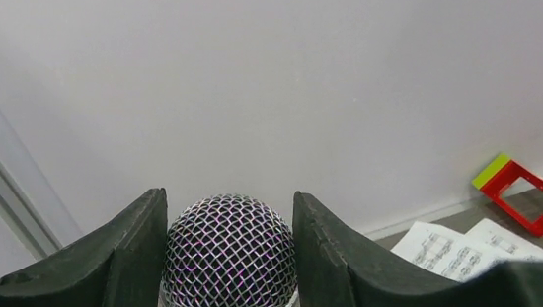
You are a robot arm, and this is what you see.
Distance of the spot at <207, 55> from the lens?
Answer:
around 20.4in
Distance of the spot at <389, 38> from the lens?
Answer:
around 21.6in
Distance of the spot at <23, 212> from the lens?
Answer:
around 21.9in
